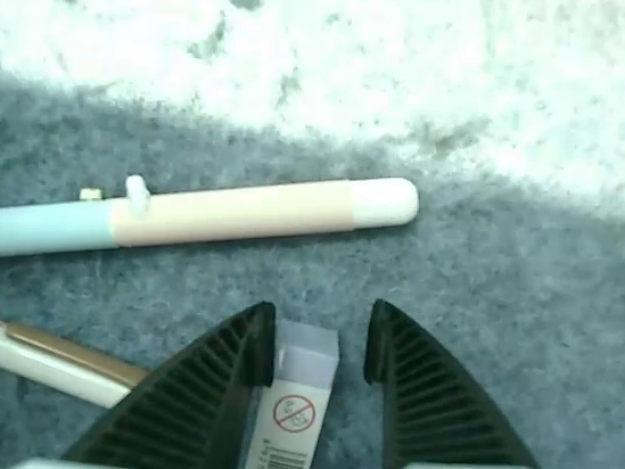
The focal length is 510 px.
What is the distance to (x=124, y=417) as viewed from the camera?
85 millimetres

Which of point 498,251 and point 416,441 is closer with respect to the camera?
point 416,441

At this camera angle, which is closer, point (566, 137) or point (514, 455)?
point (514, 455)

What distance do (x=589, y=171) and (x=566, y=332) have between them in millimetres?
41

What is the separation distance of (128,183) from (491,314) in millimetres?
95

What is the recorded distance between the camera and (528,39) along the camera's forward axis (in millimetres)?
118

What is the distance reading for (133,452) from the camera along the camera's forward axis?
80 mm

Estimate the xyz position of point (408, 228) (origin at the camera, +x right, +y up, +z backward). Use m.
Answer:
(0.024, 0.002, -0.127)

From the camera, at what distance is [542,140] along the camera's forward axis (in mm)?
122

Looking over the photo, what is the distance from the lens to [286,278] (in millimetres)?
131

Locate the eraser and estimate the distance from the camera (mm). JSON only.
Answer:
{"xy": [299, 400], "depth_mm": 122}

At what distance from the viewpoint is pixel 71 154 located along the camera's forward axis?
12.7 cm

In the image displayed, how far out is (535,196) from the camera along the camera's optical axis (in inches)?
4.89

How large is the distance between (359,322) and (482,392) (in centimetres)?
4.2

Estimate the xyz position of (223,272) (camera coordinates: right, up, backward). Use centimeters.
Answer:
(-2.3, -1.0, -13.1)

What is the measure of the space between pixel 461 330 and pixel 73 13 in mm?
122

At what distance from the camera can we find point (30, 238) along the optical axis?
123 millimetres
